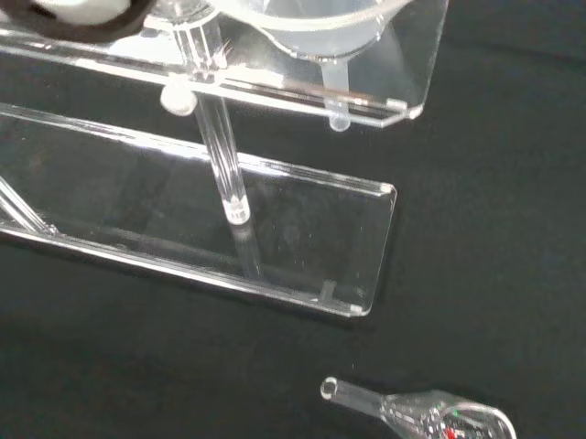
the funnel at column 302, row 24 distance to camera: 19.8 cm
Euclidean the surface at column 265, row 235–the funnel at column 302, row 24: 19.5 cm
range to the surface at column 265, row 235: 37.4 cm
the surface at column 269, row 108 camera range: 42.5 cm
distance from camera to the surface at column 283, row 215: 38.1 cm
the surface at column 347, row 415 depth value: 32.1 cm
